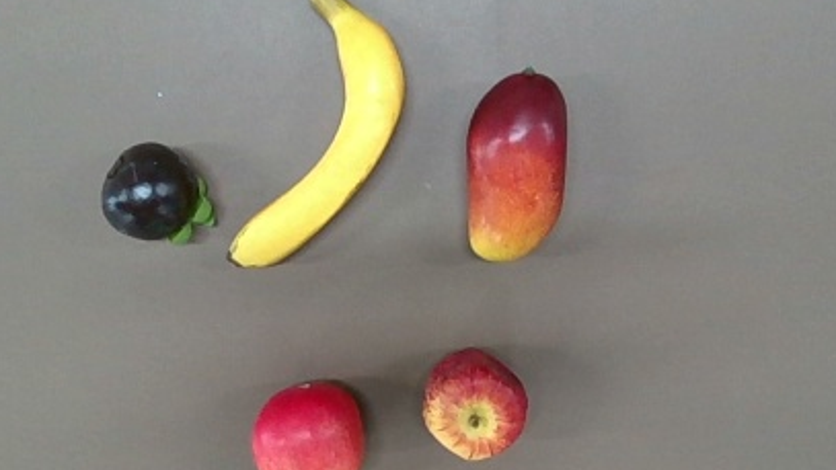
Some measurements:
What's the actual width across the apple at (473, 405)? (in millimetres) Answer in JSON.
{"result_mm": 73}
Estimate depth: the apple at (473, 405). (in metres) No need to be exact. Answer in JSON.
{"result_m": 0.52}
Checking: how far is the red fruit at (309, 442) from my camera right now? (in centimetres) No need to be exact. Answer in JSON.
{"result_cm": 52}
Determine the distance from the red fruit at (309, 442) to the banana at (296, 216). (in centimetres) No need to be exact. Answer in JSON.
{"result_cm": 15}
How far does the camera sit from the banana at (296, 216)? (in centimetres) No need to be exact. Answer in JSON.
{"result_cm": 51}
